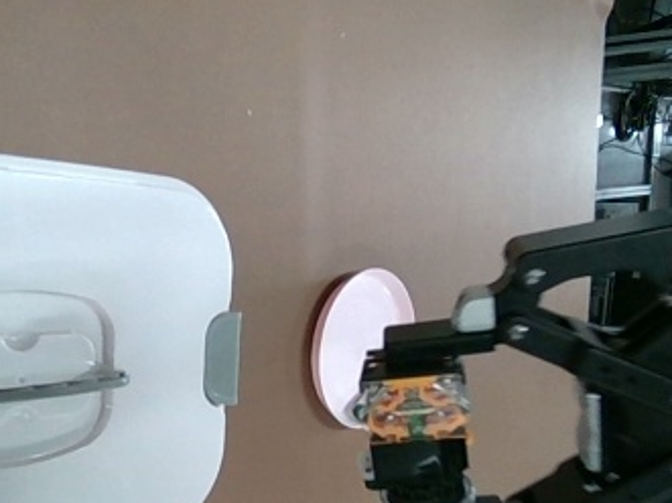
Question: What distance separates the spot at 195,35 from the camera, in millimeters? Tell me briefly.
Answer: Along the camera's viewing axis, the spot at 195,35 is 702 millimeters out.

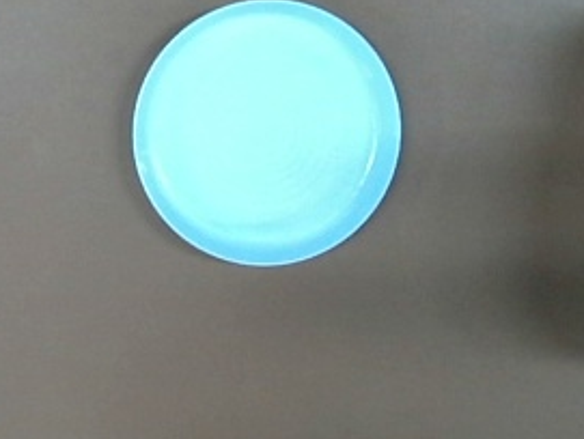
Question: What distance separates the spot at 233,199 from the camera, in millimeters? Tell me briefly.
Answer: Along the camera's viewing axis, the spot at 233,199 is 602 millimeters out.

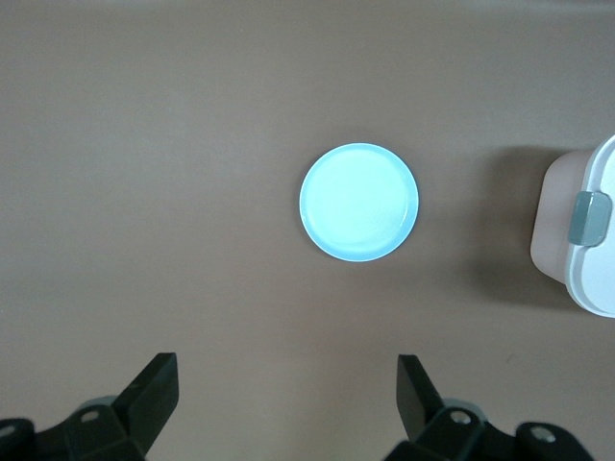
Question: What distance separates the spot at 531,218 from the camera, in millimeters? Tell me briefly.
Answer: Along the camera's viewing axis, the spot at 531,218 is 596 millimeters out.

